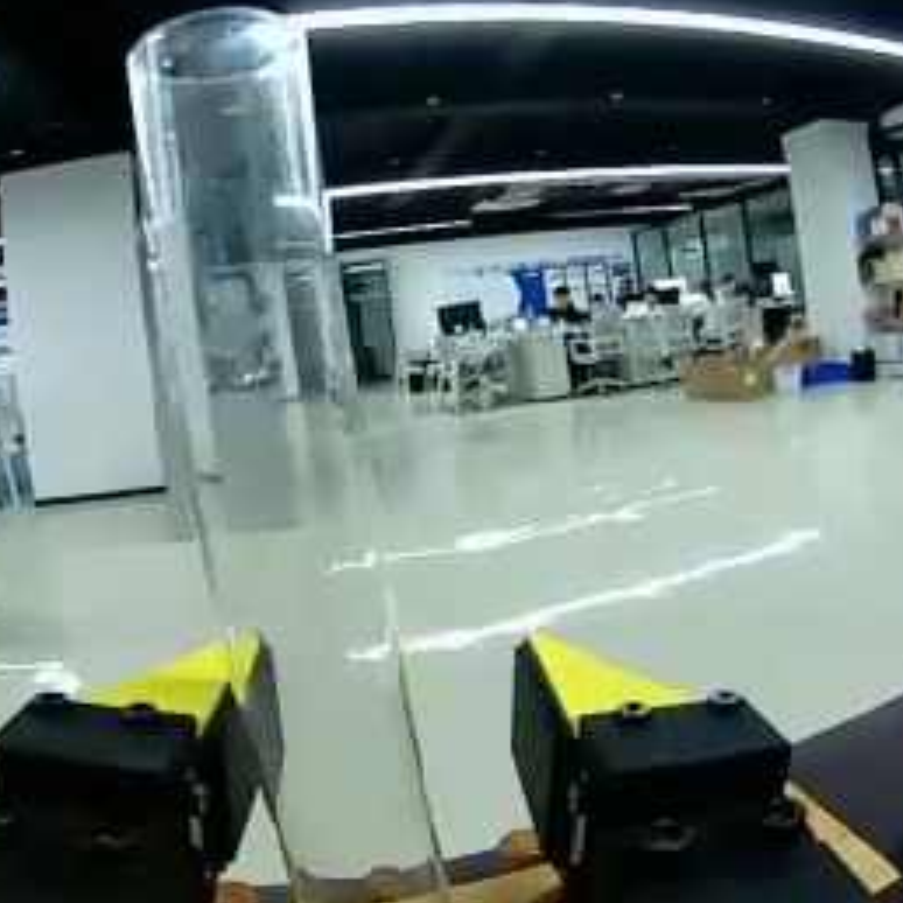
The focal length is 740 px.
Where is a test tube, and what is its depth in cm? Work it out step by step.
Position in the image: (271, 470)
Endpoints: (199, 539), (375, 506)
Apparent size = √((375 − 199)² + (539 − 506)²) = 179 px
Real size ≈ 2.2 cm
Distance = focal length × real size / apparent size = 740 × 2.2 / 179 = 9.1 cm
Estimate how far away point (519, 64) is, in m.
4.458
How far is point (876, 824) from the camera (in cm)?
17.0
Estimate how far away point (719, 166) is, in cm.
537.0
